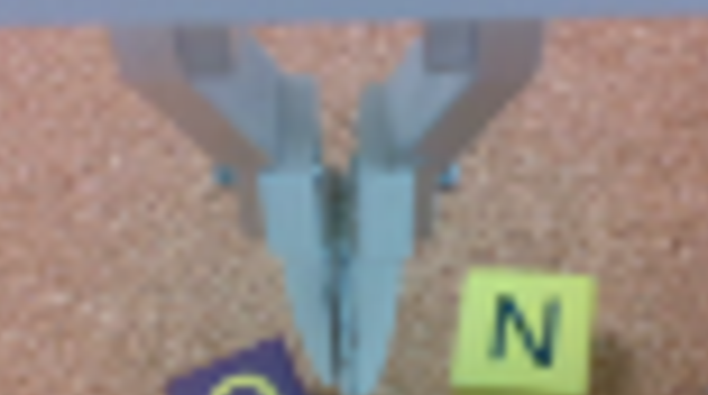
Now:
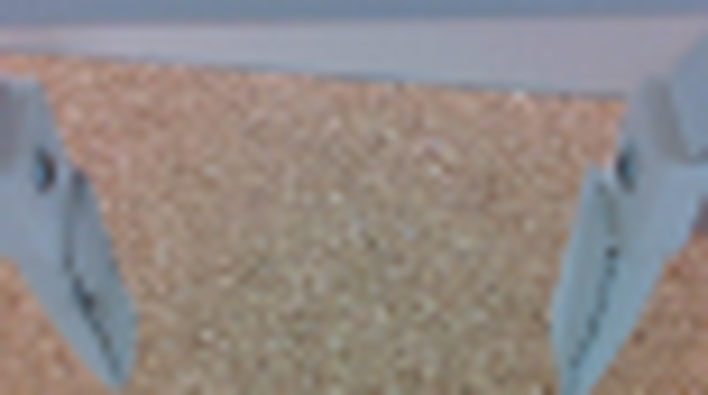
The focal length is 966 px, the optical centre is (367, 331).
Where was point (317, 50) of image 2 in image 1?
out of view
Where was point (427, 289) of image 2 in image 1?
[527, 140]
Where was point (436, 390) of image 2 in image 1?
[555, 251]
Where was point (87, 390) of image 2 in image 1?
[168, 275]
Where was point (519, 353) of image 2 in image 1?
[639, 204]
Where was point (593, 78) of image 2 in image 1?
out of view
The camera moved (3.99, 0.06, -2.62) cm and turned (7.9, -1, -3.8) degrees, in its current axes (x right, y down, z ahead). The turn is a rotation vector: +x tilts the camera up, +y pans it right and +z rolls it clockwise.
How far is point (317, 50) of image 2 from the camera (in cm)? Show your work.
In image 1: out of view, so can't triangulate
Depth by eye ~ 44.4 cm
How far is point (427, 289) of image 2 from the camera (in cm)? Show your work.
In image 1: (527, 140)
Lens distortion: small
Without the rotation = (527, 140) rotated by (-7.9, 1, 3.8) degrees = (549, 286)
Disparity in x = 549 - 427 = 122 px
Pixels from centre = 549 - 367 = 182 px
Depth = (focal length * move right - pixels from centre * move ahead) / disparity = (966 * 3.99 - 182 * (-2.62)) / 122 = (3854.34 - (-476.84)) / 122 = 4331.18 / 122 = 35.5 cm
